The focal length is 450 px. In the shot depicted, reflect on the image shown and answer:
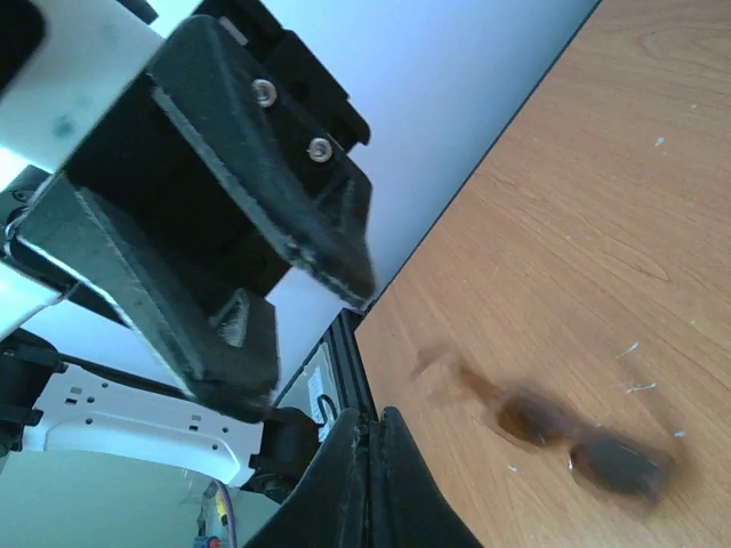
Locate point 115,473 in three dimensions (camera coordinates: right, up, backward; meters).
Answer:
(-0.417, -0.337, -0.740)

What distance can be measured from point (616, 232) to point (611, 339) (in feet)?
0.316

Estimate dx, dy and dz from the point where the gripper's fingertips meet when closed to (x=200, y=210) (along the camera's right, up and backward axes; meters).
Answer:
(-0.048, 0.050, -0.030)

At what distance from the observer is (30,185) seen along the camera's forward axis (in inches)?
7.96

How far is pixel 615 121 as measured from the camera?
0.430 meters

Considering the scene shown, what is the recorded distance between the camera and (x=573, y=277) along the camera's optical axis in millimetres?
396

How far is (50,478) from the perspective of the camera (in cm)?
71.1

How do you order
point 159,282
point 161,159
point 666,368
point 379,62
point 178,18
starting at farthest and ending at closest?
point 379,62, point 178,18, point 666,368, point 161,159, point 159,282

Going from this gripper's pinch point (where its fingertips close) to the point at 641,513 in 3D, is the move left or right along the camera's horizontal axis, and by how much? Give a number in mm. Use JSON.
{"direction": "right", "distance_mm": 173}

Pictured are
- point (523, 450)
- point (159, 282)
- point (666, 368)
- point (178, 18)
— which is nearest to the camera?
point (159, 282)

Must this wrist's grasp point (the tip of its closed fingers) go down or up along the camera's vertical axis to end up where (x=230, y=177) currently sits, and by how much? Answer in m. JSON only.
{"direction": "up", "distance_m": 0.050}

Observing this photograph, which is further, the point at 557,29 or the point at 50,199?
the point at 557,29

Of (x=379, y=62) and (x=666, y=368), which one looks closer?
(x=666, y=368)

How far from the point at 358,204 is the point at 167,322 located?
5.7cm

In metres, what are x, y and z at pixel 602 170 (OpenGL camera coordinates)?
(0.224, 0.095, -0.418)

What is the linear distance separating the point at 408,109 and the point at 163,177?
1.820 ft

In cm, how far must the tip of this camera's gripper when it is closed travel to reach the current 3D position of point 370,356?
54.5

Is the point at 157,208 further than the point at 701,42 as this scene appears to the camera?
No

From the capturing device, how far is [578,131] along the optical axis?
0.467 metres

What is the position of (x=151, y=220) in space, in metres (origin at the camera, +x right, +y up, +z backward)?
(-0.058, 0.014, -0.121)

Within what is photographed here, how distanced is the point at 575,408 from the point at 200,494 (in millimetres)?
727

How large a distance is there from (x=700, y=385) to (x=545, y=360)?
12.0 cm

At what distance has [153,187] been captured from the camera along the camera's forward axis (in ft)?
0.395

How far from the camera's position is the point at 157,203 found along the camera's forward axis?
0.393 feet

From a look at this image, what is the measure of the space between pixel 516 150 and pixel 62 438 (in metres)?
0.555

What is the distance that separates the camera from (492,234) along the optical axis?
1.699ft

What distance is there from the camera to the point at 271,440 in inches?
17.62
